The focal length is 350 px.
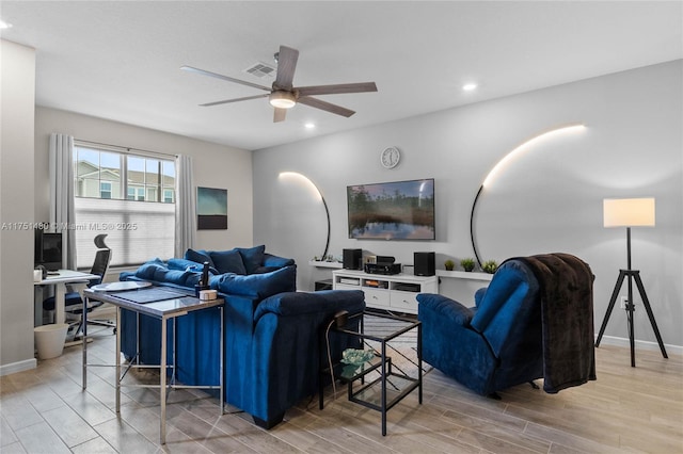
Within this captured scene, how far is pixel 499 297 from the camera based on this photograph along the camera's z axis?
7.63ft

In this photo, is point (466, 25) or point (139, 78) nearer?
point (466, 25)

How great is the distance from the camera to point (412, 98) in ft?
14.5

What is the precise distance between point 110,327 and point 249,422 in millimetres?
3096

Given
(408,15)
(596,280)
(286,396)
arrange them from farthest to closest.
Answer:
(596,280)
(408,15)
(286,396)

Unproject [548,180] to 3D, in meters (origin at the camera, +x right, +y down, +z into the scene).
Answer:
(2.39, -0.54, 4.11)

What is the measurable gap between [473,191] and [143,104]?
442cm

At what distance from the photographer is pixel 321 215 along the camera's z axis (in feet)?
20.5

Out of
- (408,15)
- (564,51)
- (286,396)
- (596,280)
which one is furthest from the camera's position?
(596,280)

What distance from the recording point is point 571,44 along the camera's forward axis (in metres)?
3.13

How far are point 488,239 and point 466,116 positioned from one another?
1.63m

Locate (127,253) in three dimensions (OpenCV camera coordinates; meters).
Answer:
(-3.32, 0.41, 5.50)

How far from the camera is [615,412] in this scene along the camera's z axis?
7.89 ft

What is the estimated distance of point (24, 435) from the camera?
2150mm

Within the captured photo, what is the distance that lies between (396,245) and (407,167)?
117cm

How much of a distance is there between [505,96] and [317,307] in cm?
363

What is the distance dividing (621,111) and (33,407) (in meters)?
5.77

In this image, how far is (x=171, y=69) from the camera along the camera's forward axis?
3582 mm

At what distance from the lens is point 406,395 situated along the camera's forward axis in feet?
7.84

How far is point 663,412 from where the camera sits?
2.40 m

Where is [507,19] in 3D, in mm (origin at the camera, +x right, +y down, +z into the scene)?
(1290, -1613, 2756)

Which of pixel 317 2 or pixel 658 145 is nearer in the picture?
pixel 317 2
